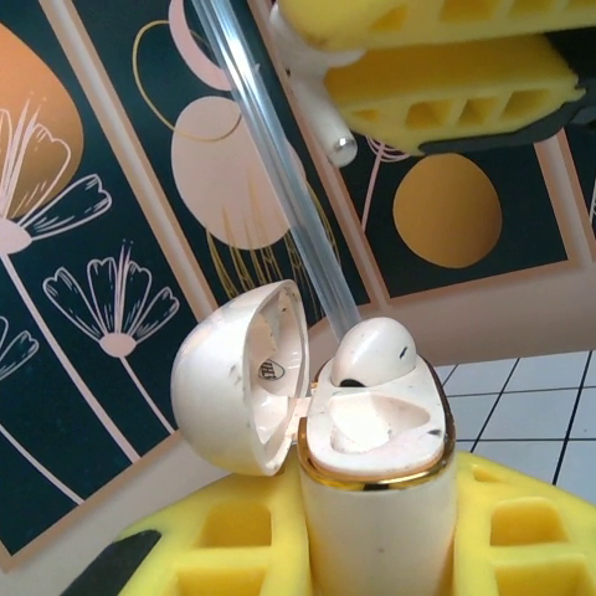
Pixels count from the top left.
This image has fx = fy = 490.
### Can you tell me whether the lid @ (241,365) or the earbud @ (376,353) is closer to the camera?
Closer: the lid

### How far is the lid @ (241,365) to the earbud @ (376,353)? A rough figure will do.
That's roughly 3 centimetres.

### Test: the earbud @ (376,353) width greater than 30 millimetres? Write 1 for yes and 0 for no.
0

